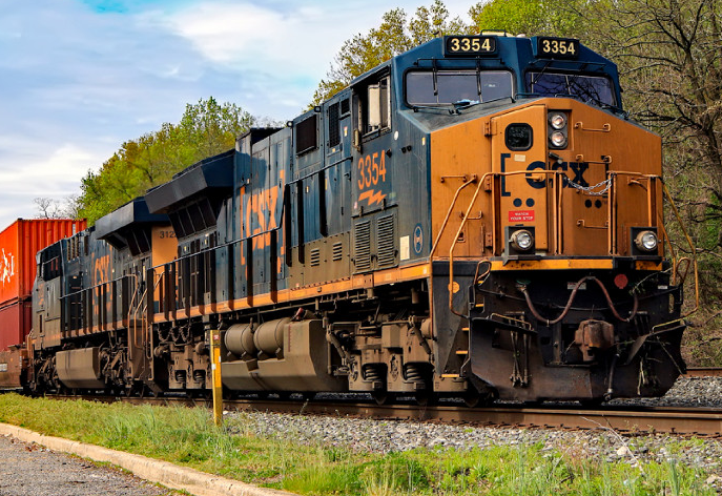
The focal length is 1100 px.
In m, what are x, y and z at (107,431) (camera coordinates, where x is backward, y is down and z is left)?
(-12.62, 2.09, 2.88)

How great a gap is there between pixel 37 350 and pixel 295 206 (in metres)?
17.6

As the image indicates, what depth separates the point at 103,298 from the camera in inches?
993

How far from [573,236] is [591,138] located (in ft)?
3.78

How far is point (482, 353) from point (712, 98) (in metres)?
13.9

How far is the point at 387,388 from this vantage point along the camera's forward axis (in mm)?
13782

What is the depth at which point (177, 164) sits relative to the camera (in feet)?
206

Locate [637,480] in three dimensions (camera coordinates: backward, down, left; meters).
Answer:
(-6.62, 1.39, -1.65)

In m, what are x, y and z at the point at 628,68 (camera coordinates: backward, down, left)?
(-23.02, -3.78, -5.65)

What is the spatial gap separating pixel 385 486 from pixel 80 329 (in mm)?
20778

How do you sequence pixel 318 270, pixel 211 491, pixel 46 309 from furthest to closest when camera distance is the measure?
pixel 46 309, pixel 318 270, pixel 211 491

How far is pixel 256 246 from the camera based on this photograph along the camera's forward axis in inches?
685

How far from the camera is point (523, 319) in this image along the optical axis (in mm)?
11571

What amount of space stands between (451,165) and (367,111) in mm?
2030

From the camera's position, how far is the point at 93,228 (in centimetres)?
2714

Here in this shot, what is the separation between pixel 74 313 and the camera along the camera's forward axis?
27.6 metres

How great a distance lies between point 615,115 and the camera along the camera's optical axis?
1277cm

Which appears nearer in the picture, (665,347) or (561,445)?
(561,445)

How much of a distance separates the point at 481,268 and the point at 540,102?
1.95m

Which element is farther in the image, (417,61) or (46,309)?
(46,309)

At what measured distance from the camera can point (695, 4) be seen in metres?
23.7

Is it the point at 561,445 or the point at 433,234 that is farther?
the point at 433,234

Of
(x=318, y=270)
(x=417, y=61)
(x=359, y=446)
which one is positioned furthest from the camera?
(x=318, y=270)
